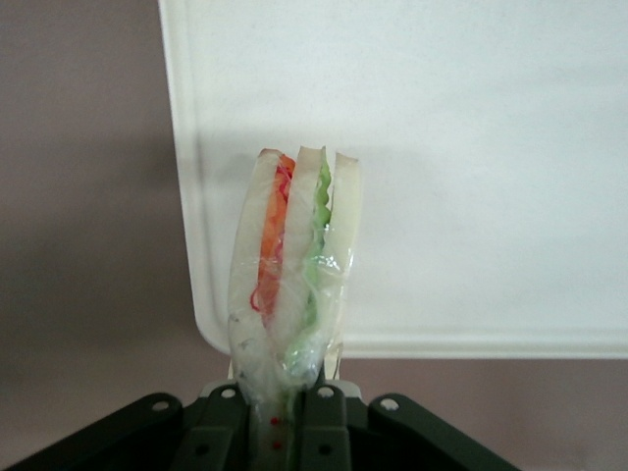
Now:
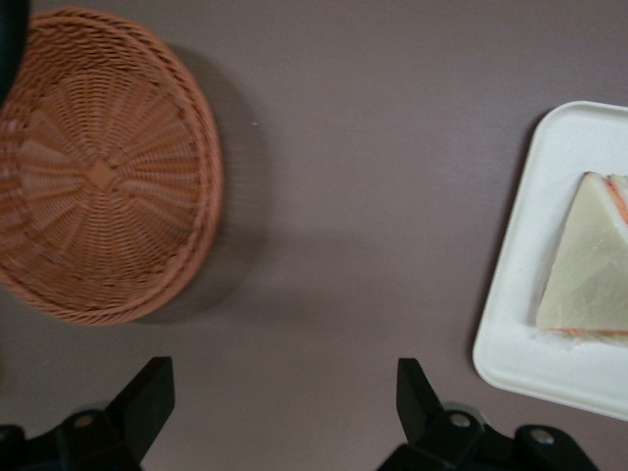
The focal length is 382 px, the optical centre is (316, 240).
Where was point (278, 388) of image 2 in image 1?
out of view
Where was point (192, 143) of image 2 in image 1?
out of view
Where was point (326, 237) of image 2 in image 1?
out of view
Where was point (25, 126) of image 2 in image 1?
out of view
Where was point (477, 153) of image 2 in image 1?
[102, 43]
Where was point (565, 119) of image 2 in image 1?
out of view
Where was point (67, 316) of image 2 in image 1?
out of view
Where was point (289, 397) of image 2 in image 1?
[20, 419]
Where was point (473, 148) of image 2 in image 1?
[93, 36]
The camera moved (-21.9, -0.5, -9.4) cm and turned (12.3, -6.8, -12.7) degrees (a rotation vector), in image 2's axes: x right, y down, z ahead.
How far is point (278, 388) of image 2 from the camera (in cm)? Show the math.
In image 1: out of view, so can't triangulate
Depth ≈ 41.2 cm
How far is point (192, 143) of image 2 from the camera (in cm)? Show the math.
In image 1: out of view, so can't triangulate
Depth ≈ 37.1 cm
